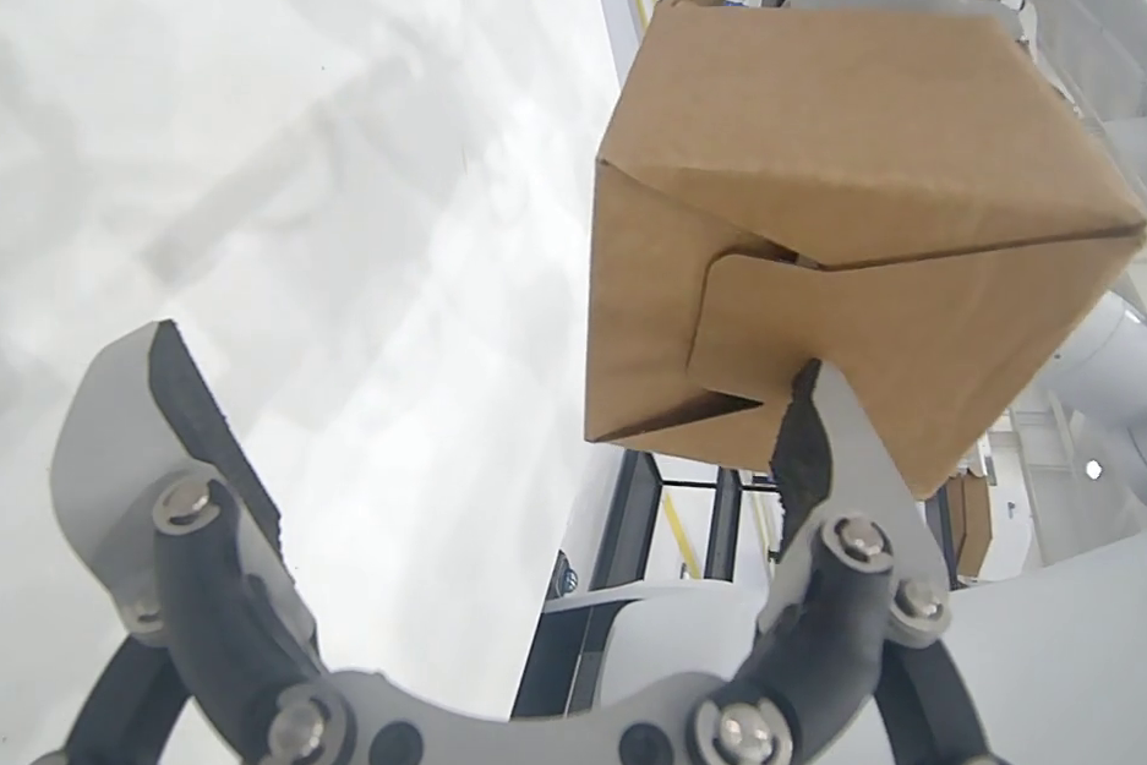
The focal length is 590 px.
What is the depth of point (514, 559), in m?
0.412
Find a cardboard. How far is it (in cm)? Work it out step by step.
Location: (883, 196)
Edges: (596, 174), (1085, 313)
Size in pixels = √((1085 - 596)² + (313 - 174)²) = 508 px
Actual size ≈ 8.0 cm
Distance = focal length · actual size / size in pixels = 590 · 8.0 / 508 = 9.3 cm
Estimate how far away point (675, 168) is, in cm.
9.1
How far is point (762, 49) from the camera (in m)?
0.119
